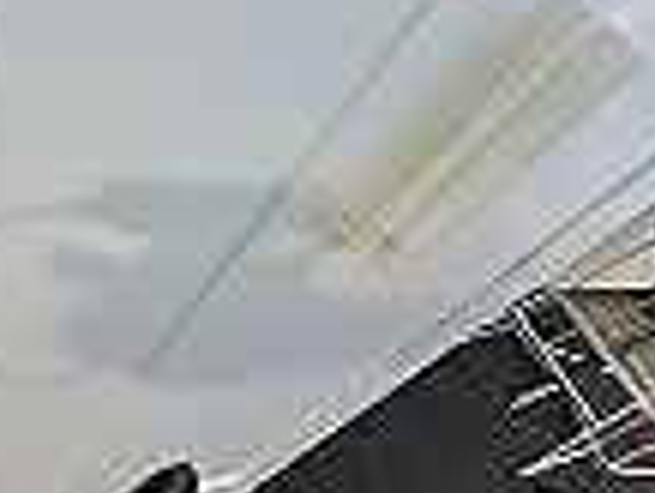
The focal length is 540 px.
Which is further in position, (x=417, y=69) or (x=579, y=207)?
(x=579, y=207)

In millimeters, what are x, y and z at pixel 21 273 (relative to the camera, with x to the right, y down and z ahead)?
(-194, 17, 320)

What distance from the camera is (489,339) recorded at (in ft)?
7.346

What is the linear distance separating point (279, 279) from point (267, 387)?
0.886 ft

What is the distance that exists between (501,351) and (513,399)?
0.752 ft

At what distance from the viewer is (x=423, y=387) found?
1.783 metres

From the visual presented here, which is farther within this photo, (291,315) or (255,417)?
(255,417)

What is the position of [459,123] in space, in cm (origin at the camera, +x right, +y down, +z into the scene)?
(7.9, -7.5, 34.2)

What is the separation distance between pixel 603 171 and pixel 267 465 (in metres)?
0.804

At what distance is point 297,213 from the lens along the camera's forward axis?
38.6 centimetres

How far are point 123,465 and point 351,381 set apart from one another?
1.133 feet

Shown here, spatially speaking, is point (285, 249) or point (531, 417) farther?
point (531, 417)

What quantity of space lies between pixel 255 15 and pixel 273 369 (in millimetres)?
464

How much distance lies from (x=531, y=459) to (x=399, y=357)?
132.9 cm

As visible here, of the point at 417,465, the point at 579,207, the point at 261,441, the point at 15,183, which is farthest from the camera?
the point at 417,465

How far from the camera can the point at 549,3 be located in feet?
1.011

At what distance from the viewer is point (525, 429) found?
1.947 metres

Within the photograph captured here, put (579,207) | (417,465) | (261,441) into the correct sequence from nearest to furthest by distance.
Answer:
(579,207) → (261,441) → (417,465)

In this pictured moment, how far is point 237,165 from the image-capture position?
0.320 meters

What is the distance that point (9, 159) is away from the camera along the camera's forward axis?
0.820ft

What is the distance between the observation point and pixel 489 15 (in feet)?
1.007

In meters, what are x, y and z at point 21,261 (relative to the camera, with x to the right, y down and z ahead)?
(-0.189, 0.009, 0.312)

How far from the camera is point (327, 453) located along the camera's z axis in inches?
54.49
